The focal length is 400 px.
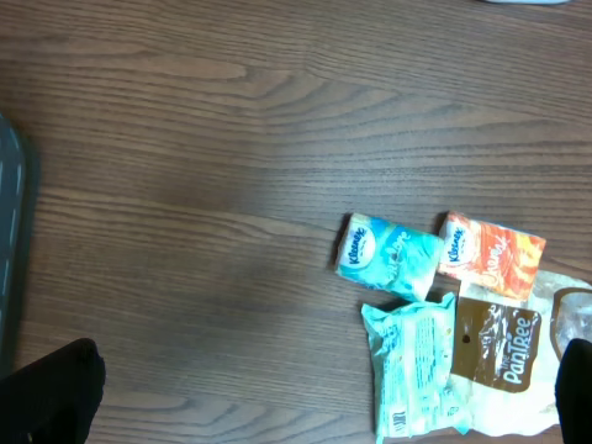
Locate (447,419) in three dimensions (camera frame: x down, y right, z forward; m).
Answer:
(0.167, 0.128, 0.332)

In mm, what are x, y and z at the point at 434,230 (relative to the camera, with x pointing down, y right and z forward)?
(7, 121, 345)

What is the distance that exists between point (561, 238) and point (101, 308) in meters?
0.404

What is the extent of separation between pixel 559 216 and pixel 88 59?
0.424m

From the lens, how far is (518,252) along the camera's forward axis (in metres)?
0.309

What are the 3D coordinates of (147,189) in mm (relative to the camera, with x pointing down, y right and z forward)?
(-27, -123, 334)

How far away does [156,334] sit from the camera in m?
0.340

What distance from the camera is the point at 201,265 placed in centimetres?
33.8

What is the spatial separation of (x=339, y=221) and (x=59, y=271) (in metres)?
0.236

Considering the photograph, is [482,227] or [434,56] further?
[434,56]

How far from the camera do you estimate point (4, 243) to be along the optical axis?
27.7cm

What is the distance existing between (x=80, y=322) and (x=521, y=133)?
1.345ft

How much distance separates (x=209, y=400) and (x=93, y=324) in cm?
11.6

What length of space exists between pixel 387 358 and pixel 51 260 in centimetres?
28.7

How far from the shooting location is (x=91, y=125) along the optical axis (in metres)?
0.330

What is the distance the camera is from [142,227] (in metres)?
0.335

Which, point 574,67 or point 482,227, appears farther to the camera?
point 574,67

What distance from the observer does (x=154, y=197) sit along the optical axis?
0.335 m

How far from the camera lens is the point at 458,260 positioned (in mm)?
318

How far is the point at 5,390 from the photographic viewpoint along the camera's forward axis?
0.069 m
